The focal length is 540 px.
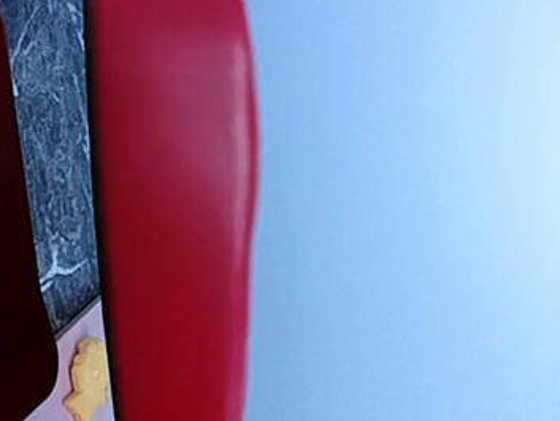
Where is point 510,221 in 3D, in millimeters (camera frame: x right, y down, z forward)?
(304, 17, 676)

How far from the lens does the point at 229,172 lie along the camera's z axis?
0.04 metres

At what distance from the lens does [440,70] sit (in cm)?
64.5

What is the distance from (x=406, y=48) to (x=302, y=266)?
306 mm

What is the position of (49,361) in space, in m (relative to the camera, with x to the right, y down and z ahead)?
(-0.102, 0.070, 0.225)

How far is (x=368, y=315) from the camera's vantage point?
0.72 m

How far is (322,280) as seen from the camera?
71.1 cm

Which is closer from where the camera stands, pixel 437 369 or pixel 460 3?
pixel 460 3

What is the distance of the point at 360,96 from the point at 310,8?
0.408 feet

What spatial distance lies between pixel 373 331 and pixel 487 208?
0.721 ft

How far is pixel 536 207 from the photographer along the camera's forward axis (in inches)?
26.31

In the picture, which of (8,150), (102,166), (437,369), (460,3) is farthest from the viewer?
(437,369)

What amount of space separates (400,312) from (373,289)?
0.163 ft

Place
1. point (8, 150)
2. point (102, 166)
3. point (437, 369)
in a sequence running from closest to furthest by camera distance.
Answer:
point (102, 166) < point (8, 150) < point (437, 369)

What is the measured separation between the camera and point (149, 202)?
0.133 feet

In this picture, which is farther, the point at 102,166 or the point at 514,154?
the point at 514,154

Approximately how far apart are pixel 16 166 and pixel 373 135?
1.684 feet

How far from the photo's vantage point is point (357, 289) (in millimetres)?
710

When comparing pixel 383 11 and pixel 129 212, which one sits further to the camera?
pixel 383 11

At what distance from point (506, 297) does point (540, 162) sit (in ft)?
0.60

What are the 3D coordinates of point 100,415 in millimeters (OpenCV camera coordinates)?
(-129, 155, 373)

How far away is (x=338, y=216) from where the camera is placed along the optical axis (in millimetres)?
693

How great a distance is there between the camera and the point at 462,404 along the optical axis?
2.406 ft
